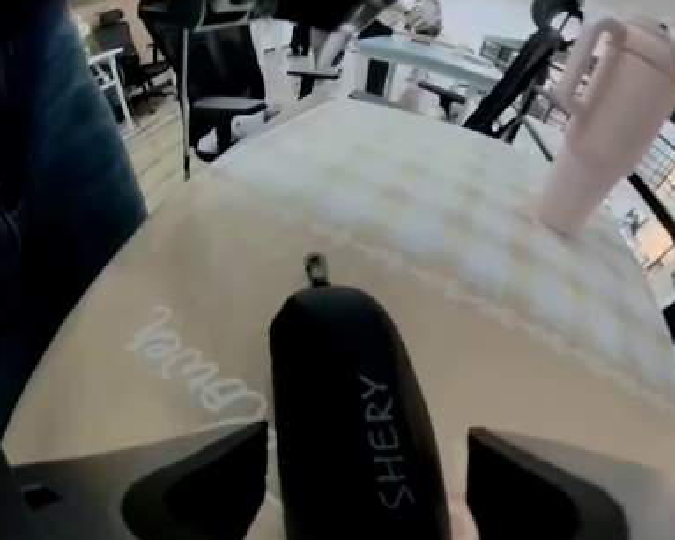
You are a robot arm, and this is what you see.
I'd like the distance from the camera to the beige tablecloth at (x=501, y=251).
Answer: That's 0.240 m.
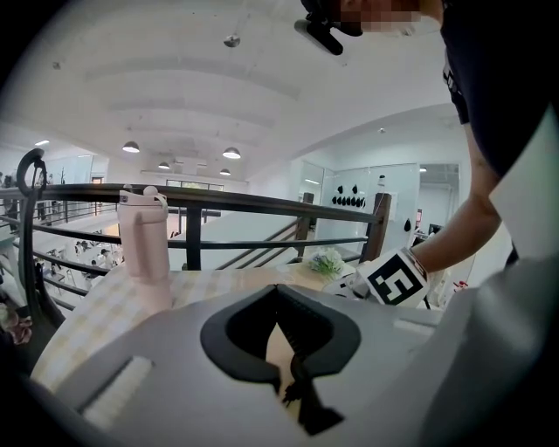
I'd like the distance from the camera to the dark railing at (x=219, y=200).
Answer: That's 0.513 m.
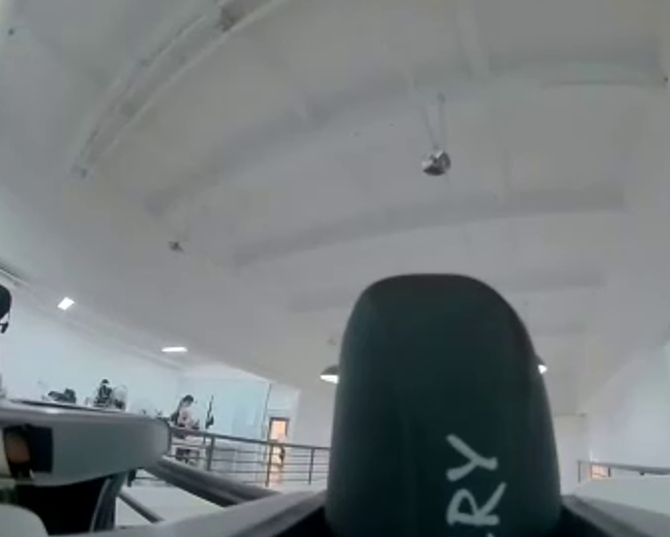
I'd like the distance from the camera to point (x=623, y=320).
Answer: That's 2.509 m.
